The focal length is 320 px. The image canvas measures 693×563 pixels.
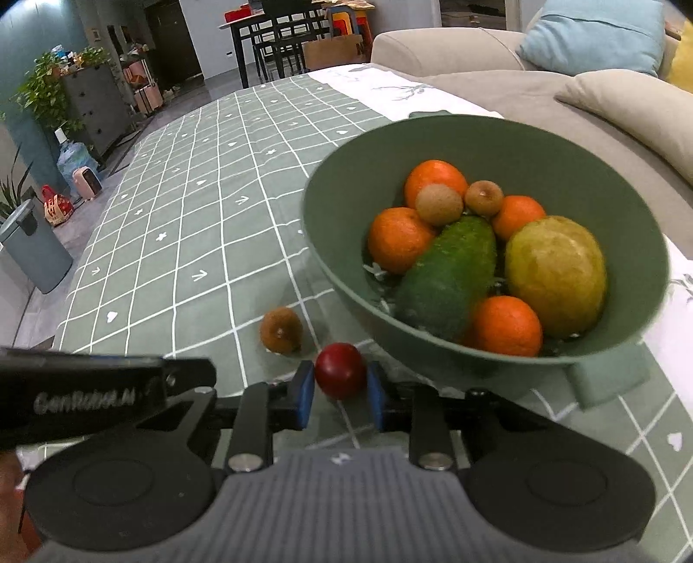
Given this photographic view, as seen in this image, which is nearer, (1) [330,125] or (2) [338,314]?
(2) [338,314]

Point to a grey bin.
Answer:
(32, 253)

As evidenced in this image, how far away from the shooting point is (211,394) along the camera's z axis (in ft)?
0.282

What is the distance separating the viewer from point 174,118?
257.5 cm

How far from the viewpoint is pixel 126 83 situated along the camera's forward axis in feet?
9.705

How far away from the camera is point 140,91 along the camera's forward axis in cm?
291.9

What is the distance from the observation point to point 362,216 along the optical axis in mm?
208

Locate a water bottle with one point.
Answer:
(72, 157)

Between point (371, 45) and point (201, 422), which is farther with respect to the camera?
point (371, 45)

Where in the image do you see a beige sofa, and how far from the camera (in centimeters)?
[511,82], 48.7 centimeters

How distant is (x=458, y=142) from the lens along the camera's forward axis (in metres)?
0.210

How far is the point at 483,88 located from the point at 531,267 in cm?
52.0

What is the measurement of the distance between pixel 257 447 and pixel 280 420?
0.027 metres

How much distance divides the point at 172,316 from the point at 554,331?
261mm

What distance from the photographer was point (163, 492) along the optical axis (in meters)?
0.043

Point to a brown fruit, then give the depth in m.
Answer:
(280, 331), 0.180 m

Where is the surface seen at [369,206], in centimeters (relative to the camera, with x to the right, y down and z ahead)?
(1.8, -5.7, 21.1)

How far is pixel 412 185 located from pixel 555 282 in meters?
0.114

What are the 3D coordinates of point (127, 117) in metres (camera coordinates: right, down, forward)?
(-2.404, -1.952, 2.637)

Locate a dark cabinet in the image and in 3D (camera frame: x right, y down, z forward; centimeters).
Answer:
(93, 108), at (-221.5, -163.1, 188.3)

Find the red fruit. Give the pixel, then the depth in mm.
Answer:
[340, 370], 135 mm

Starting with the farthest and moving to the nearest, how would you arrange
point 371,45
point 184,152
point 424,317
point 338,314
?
point 371,45 → point 184,152 → point 338,314 → point 424,317

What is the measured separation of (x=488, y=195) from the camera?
0.185 meters
